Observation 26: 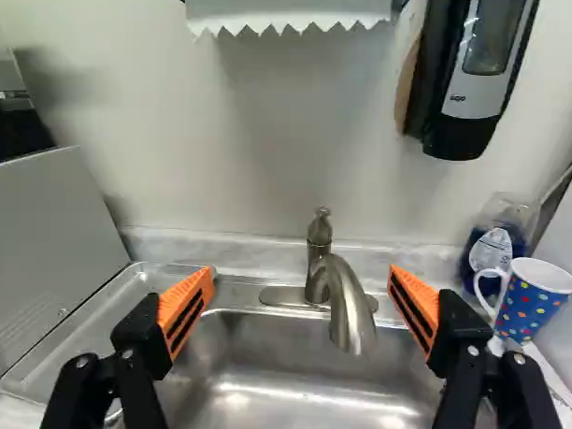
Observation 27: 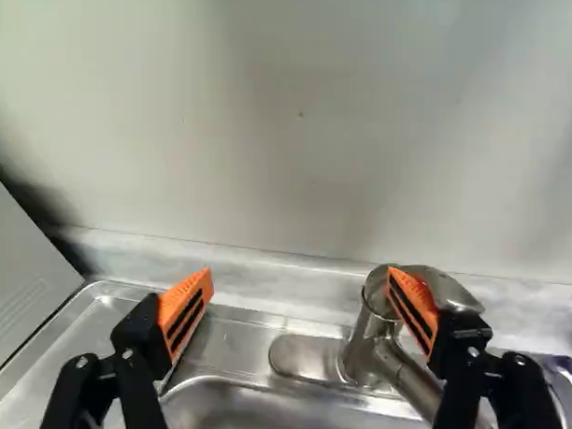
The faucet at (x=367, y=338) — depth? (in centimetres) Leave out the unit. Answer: 21.8
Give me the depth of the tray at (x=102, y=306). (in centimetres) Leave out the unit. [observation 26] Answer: 49.1
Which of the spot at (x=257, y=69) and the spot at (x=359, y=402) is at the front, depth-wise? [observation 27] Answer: spot at (x=257, y=69)
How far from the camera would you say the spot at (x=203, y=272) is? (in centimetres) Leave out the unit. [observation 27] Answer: 16.9
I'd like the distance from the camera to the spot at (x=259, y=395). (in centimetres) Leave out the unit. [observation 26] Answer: 48.3
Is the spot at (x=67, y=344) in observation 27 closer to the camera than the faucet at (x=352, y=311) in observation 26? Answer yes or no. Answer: no
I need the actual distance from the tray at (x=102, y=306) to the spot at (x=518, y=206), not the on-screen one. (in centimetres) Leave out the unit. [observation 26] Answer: 86.5
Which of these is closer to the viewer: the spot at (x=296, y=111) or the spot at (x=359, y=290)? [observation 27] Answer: spot at (x=296, y=111)
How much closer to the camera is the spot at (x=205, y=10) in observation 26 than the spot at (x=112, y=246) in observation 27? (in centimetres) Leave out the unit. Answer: 16.7
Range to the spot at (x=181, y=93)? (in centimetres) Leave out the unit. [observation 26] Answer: 44.6
